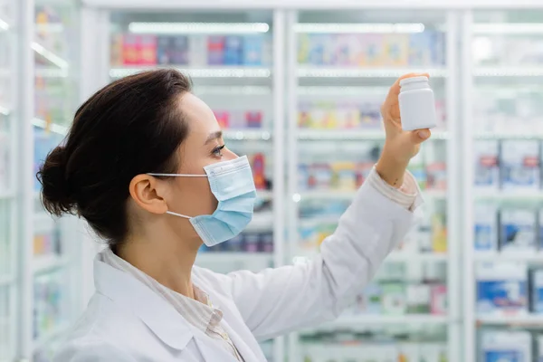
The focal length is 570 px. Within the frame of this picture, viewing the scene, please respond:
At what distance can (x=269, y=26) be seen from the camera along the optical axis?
384cm

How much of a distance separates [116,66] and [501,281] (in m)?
2.87

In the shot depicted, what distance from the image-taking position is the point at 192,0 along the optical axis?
11.5 feet

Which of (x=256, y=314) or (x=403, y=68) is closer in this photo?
(x=256, y=314)

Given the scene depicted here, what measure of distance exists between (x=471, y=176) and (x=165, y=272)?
9.28 ft

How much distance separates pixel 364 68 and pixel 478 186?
1.07m

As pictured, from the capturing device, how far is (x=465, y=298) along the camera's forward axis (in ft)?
11.7

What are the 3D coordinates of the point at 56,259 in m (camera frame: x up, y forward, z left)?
(-0.46, 3.33, 1.26)

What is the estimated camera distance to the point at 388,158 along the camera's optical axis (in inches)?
51.3

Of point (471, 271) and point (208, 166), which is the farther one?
point (471, 271)

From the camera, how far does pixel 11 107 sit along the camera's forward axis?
2736 millimetres

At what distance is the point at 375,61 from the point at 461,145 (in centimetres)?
77

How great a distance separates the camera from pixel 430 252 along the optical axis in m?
3.74

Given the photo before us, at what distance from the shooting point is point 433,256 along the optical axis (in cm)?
366

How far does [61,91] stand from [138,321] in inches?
109

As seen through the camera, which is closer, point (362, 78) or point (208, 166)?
point (208, 166)

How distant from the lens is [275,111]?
3521 mm

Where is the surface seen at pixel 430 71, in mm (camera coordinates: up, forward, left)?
(707, 3643, -1022)

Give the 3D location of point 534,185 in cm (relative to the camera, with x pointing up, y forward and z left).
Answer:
(-3, 366, -170)

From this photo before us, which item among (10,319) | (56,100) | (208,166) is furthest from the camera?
(56,100)

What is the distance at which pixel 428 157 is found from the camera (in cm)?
379

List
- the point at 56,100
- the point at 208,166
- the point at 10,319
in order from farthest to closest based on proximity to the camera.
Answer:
the point at 56,100
the point at 10,319
the point at 208,166

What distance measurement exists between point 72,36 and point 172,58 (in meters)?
0.63
